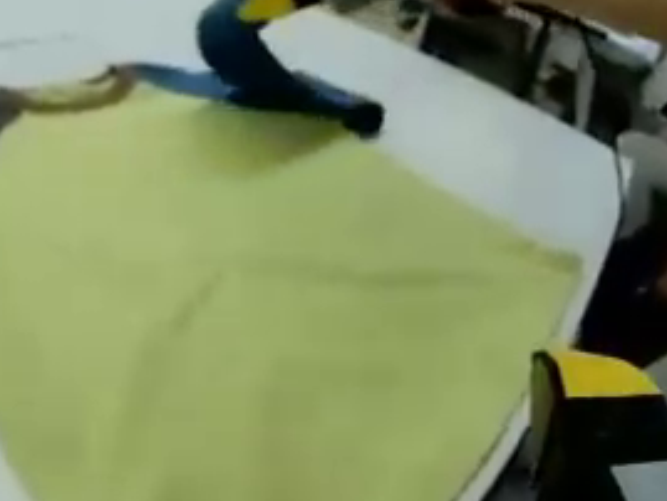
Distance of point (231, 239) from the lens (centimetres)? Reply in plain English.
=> Seen from the camera, point (231, 239) lies at a depth of 31.1 cm.
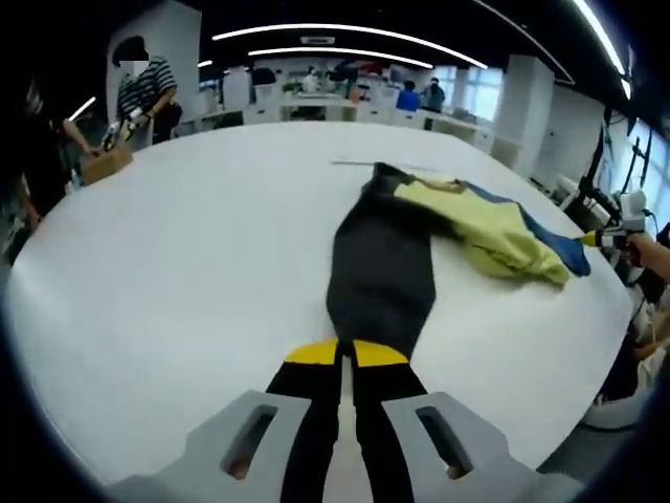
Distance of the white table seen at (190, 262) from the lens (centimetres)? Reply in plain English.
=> Seen from the camera, the white table seen at (190, 262) lies at a depth of 21.8 cm.
